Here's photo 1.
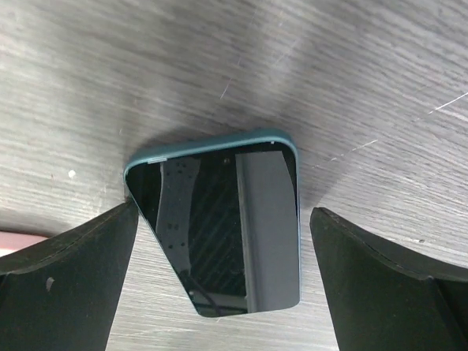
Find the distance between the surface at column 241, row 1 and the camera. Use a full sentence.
Measured from the camera, the surface at column 241, row 1 is 9.4cm away.

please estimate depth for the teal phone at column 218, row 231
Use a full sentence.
The camera depth at the teal phone at column 218, row 231 is 15.3cm.

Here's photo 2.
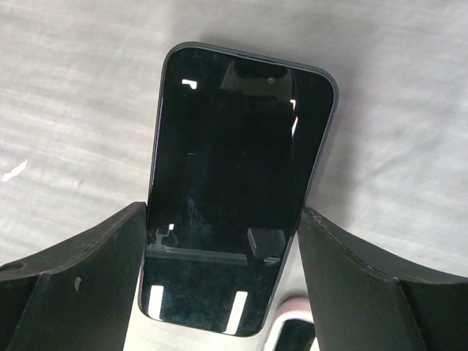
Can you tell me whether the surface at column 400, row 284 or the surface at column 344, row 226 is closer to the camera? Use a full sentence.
Comparing the surface at column 400, row 284 with the surface at column 344, row 226, the nearer to the camera is the surface at column 400, row 284.

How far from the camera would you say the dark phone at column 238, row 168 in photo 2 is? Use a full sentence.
The distance from the camera to the dark phone at column 238, row 168 in photo 2 is 13.5cm.

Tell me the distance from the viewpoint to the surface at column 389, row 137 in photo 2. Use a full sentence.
From where the picture was taken, the surface at column 389, row 137 in photo 2 is about 13.1cm away.

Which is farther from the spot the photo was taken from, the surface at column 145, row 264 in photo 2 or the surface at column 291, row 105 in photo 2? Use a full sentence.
Of the surface at column 145, row 264 in photo 2 and the surface at column 291, row 105 in photo 2, the one with the larger depth is the surface at column 145, row 264 in photo 2.

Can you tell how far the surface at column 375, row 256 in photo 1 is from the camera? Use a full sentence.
From where the picture was taken, the surface at column 375, row 256 in photo 1 is about 8.6cm away.

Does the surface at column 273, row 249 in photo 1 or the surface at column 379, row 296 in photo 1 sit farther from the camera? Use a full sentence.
From the camera's viewpoint, the farther of the surface at column 273, row 249 in photo 1 and the surface at column 379, row 296 in photo 1 is the surface at column 273, row 249 in photo 1.

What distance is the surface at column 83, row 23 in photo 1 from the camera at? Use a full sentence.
Relative to the camera, the surface at column 83, row 23 in photo 1 sits at a depth of 9.4cm.

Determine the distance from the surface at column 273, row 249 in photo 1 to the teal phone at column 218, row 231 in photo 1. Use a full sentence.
Between the surface at column 273, row 249 in photo 1 and the teal phone at column 218, row 231 in photo 1, the distance is 3.4cm.

